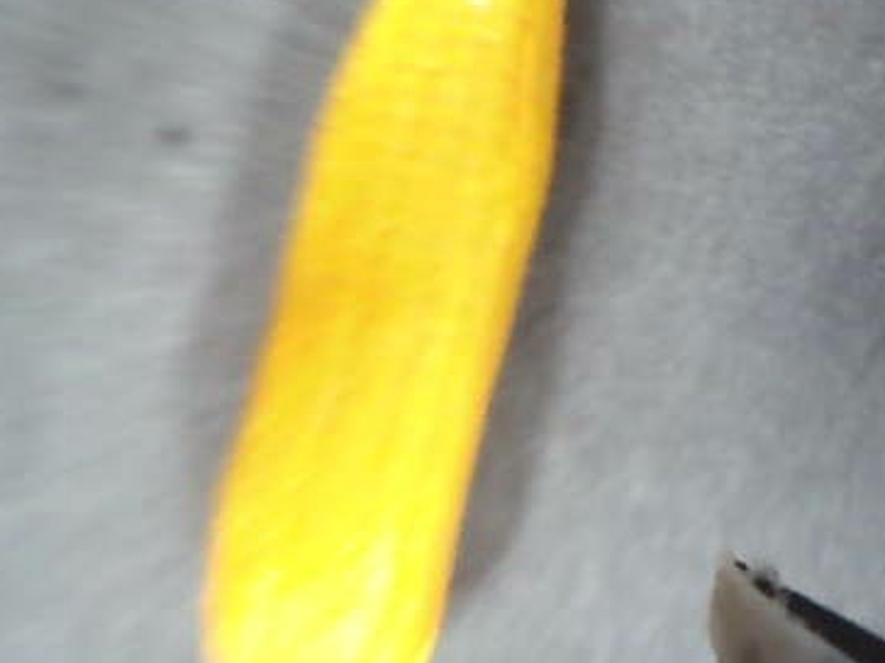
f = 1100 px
Q: In the camera on the hand, the stubby yellow-orange corn cob at pixel 430,154 is how much up or down from the gripper center line? A rough figure will do. Don't use digits.
A: Forty-two millimetres up.
Q: How far in front of the end effector tip, along its axis, is the stubby yellow-orange corn cob at pixel 430,154? A rough figure will do. Don't use digits.
A: Sixty millimetres.
Q: In the left-right direction, how far is the stubby yellow-orange corn cob at pixel 430,154 from the fingers? A rough figure will do. Don't use digits.
A: Twelve millimetres right.
